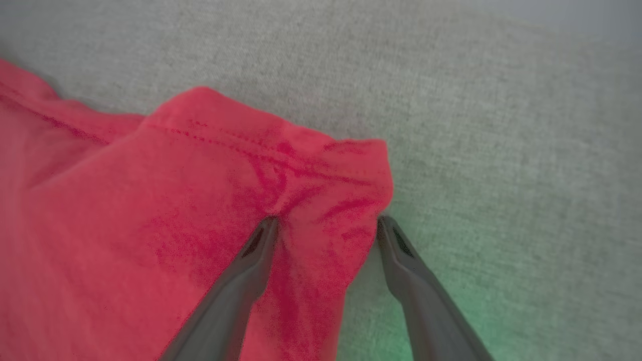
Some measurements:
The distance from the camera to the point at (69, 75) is 14.1 cm.
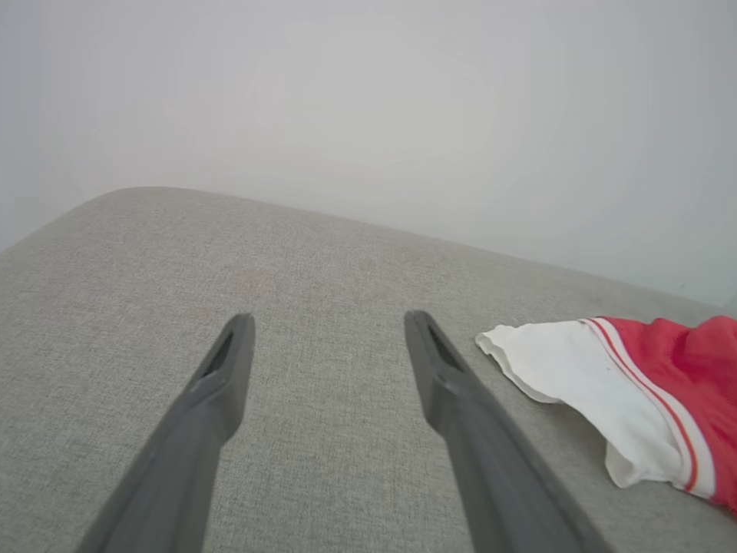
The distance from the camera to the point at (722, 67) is 52.0 cm.
